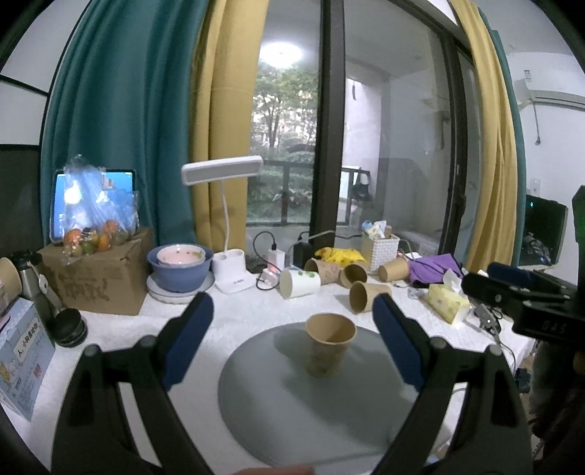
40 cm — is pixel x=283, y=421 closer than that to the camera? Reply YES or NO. YES
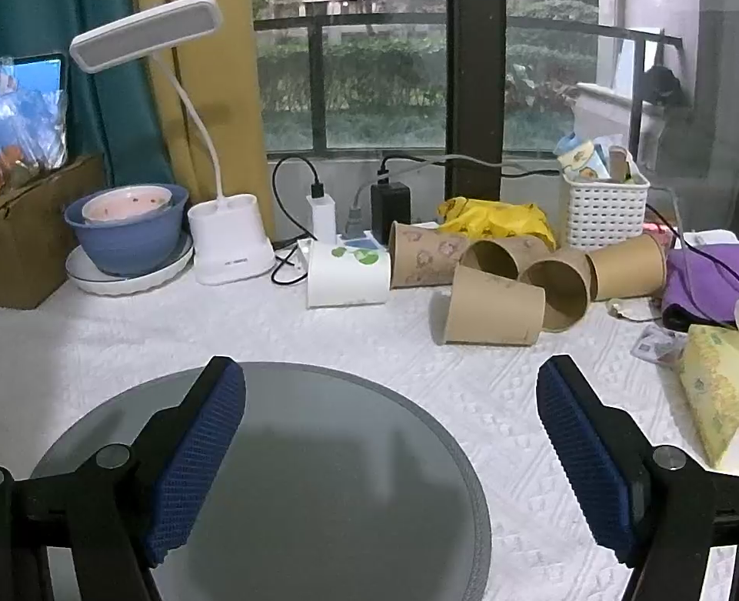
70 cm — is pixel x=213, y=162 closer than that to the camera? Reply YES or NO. YES
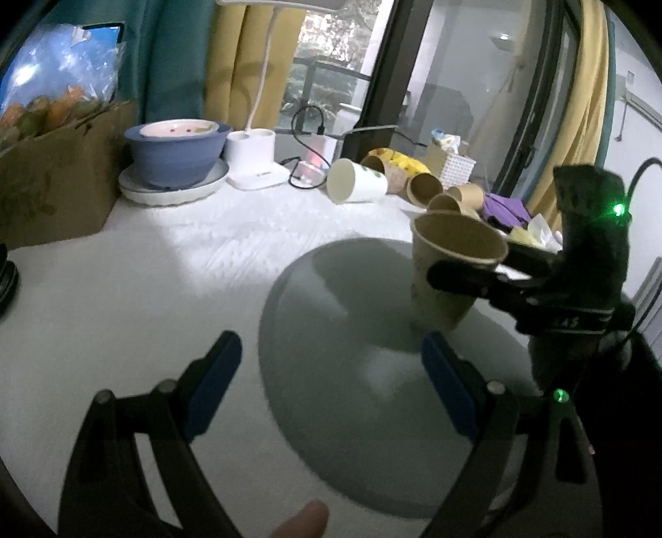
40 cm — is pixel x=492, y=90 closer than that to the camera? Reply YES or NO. NO
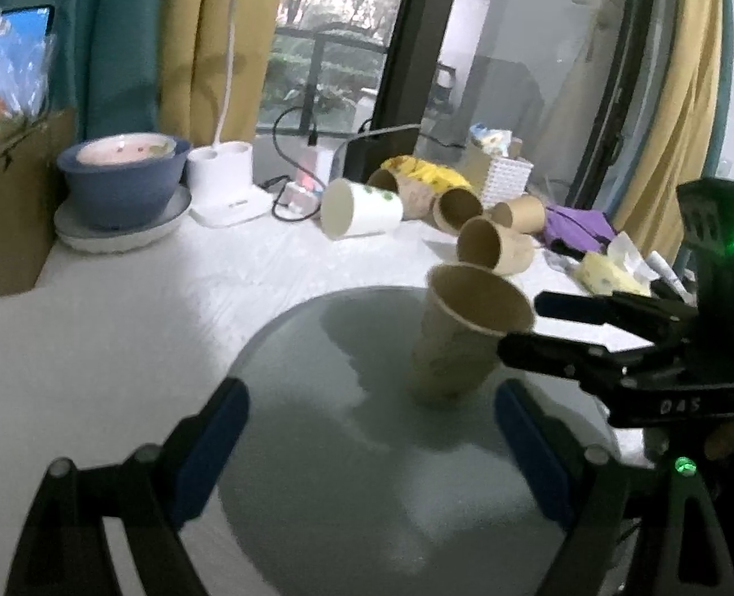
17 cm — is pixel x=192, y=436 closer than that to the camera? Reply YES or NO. YES
